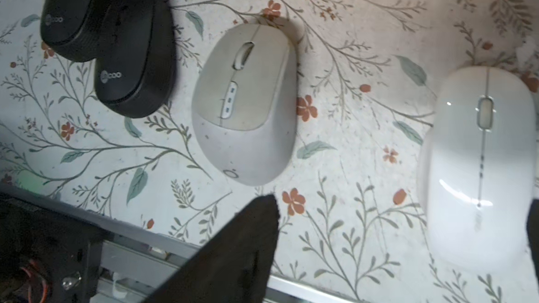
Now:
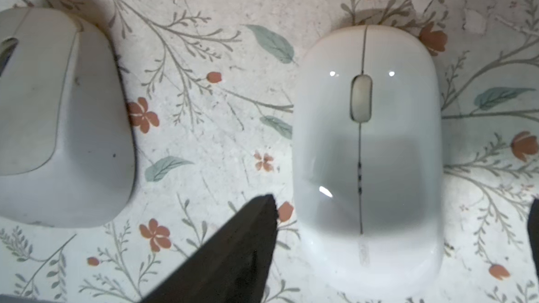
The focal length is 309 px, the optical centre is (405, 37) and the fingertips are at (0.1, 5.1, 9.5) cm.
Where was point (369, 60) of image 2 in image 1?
[491, 88]
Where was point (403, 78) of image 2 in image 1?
[512, 105]
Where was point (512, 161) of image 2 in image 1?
out of view
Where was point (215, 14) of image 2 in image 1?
[374, 45]
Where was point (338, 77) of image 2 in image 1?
[469, 97]
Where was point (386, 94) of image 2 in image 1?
[501, 114]
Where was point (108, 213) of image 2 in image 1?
[269, 176]
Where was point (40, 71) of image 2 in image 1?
[267, 65]
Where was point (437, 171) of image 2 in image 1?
[533, 174]
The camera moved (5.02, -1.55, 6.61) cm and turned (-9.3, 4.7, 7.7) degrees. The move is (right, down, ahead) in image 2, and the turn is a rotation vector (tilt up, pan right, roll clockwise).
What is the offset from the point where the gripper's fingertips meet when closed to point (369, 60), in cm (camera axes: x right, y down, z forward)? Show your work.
In image 1: (491, 88)
Lens distortion: small
With the camera's turn undone = (491, 88) rotated by (9.3, -4.7, -7.7) degrees = (466, 27)
Disparity in x = 466 - 369 = 97 px
Pixels from centre = 466 - 405 = 61 px
Depth = (focal length · move right - pixels from centre · move ahead) / disparity = (309 · 5.02 - 61 · 6.61) / 97 = (1551.18 - 403.21) / 97 = 1147.97 / 97 = 11.8 cm
Right of the camera = (x - centre x) · depth / focal length = (369 - 405) · 11.8 / 309 = -1.4 cm
Down from the camera = (y - centre y) · depth / focal length = (60 - 37) · 11.8 / 309 = 0.9 cm
Offset = (right, down, depth) - fingertips = (-1.4, 0.9, 11.8) - (0.1, 5.1, 9.5) = (-1.5, -4.2, 2.3) cm
Would closing now pinch that exact spot? no
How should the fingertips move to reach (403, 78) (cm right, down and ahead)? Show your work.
In image 1: (512, 105)
Lens distortion: small
With the camera's turn undone = (512, 105) rotated by (9.3, -4.7, -7.7) degrees = (487, 40)
Disparity in x = 487 - 403 = 84 px
Pixels from centre = 487 - 405 = 82 px
Depth = (focal length · move right - pixels from centre · move ahead) / disparity = (309 · 5.02 - 82 · 6.61) / 84 = (1551.18 - 542.02) / 84 = 1009.16 / 84 = 12.0 cm
Right of the camera = (x - centre x) · depth / focal length = (403 - 405) · 12.0 / 309 = -0.1 cm
Down from the camera = (y - centre y) · depth / focal length = (78 - 37) · 12.0 / 309 = 1.6 cm
Offset = (right, down, depth) - fingertips = (-0.1, 1.6, 12.0) - (0.1, 5.1, 9.5) = (-0.2, -3.5, 2.5) cm
Would closing now pinch that exact spot? no
